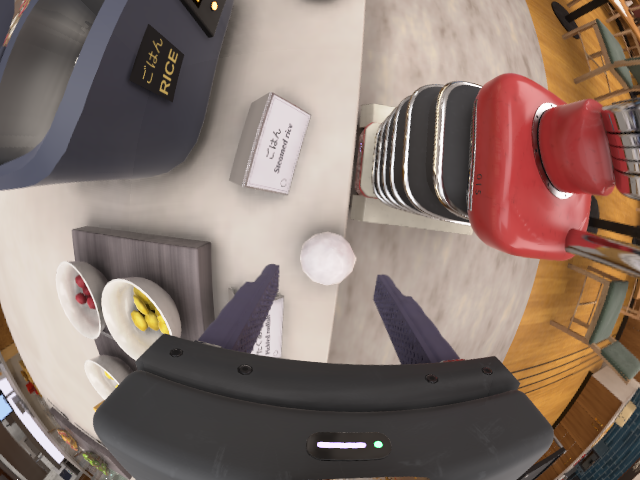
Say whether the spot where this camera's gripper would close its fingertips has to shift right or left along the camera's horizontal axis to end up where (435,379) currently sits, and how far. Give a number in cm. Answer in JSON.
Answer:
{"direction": "right", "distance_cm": 3.1}

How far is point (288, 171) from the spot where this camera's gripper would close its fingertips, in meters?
0.134

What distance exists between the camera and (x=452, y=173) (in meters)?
0.433

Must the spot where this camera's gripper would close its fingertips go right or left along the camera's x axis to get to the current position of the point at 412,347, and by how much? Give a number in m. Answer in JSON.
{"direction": "right", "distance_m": 0.040}

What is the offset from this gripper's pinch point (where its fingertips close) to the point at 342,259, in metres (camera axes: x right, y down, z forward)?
(0.016, -0.017, 0.041)

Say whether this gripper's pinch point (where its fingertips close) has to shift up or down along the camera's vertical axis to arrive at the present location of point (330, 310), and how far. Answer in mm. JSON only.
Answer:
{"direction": "down", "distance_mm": 54}

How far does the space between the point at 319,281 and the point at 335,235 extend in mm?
52

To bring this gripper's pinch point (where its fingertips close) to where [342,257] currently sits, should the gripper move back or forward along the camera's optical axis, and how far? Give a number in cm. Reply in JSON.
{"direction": "forward", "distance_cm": 4.1}

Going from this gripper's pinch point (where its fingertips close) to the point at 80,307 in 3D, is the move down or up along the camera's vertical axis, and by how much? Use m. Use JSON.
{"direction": "down", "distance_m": 0.072}

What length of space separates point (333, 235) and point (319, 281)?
5.1 cm

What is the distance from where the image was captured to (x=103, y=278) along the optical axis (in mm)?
249

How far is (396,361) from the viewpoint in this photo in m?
1.294

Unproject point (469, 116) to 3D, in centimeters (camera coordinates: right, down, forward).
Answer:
(31.0, -25.6, 39.4)

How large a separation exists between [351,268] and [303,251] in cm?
5.4

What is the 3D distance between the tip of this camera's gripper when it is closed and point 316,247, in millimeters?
54

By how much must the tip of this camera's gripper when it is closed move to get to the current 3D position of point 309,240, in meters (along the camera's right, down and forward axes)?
(-0.018, -0.036, 0.055)

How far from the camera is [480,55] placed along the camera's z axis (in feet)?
3.023

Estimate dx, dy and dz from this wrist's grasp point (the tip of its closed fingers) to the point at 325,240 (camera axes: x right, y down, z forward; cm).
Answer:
(-0.1, -3.6, 4.8)

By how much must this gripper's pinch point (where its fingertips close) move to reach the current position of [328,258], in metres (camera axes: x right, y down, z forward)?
(0.002, -0.018, 0.039)

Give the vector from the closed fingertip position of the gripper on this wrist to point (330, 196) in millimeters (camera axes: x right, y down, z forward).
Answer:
(6, -87, 72)
